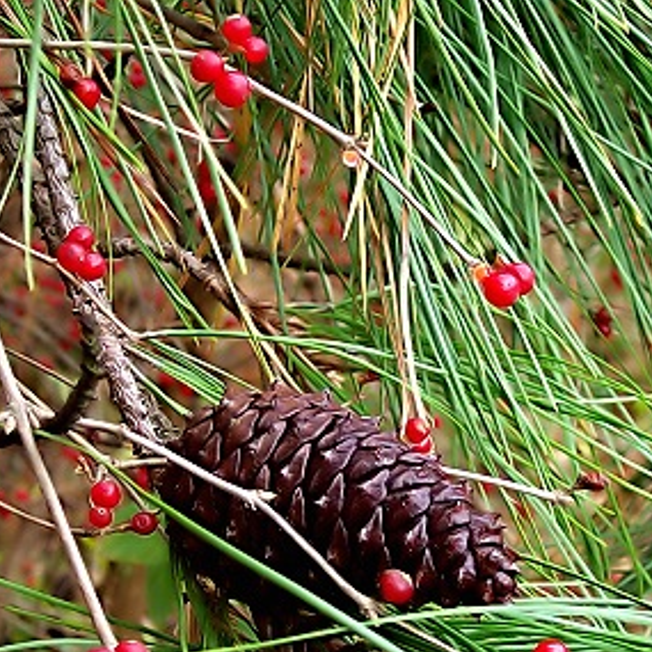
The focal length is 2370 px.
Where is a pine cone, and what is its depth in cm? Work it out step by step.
Location: (328, 504)
Opposite edges: (168, 467), (511, 559)
Size in the image = √((511 − 168)² + (559 − 467)²) = 355 px
Real size ≈ 10.0 cm
Depth = focal length × real size ÷ size in the image = 2370 × 10.0 ÷ 355 = 66.8 cm
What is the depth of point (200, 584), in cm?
69.5
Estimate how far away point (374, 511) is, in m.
0.658
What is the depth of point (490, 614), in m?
0.651
